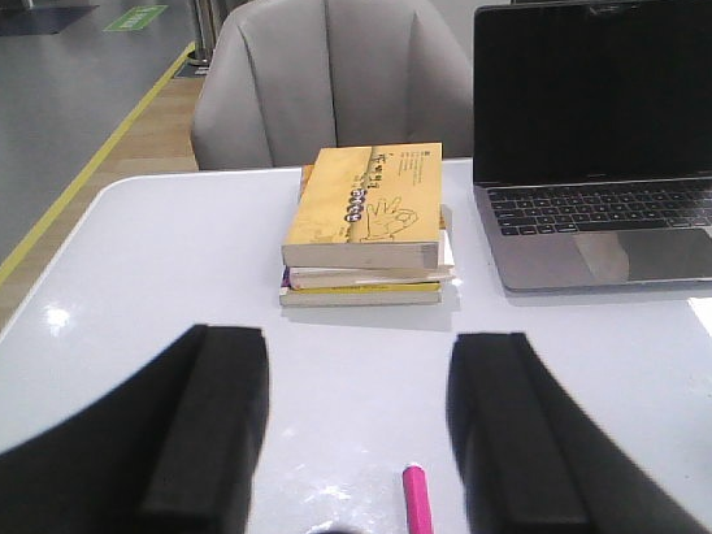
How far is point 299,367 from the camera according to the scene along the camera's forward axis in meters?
0.548

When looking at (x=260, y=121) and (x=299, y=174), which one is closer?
(x=299, y=174)

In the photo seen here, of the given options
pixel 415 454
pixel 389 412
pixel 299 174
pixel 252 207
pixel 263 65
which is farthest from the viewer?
pixel 263 65

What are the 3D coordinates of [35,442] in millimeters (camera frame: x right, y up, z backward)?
(-37, -20, -76)

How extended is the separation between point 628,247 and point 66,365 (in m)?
0.541

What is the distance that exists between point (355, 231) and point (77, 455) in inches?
20.64

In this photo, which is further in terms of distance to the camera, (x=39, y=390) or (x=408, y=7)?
(x=408, y=7)

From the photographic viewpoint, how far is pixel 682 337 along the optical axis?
0.548m

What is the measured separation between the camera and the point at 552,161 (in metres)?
0.759

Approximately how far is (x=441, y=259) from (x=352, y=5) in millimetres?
638

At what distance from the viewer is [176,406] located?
0.299 ft

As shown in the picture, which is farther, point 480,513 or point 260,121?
point 260,121

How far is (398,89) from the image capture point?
1076mm

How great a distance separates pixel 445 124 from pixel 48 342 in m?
0.689

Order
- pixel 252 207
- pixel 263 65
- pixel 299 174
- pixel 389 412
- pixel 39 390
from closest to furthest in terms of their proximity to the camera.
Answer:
pixel 389 412, pixel 39 390, pixel 252 207, pixel 299 174, pixel 263 65

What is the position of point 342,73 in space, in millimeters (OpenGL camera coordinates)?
(-24, 337, -1090)

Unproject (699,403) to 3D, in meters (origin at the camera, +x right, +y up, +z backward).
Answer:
(0.259, -0.102, -0.490)

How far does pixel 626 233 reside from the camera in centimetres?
66.5

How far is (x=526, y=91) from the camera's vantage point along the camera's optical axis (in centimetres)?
72.3

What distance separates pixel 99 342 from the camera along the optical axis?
0.587 m

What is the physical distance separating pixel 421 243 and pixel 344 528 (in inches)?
9.73

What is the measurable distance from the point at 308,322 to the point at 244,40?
0.621 metres

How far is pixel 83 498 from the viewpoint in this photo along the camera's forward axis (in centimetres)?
6.7
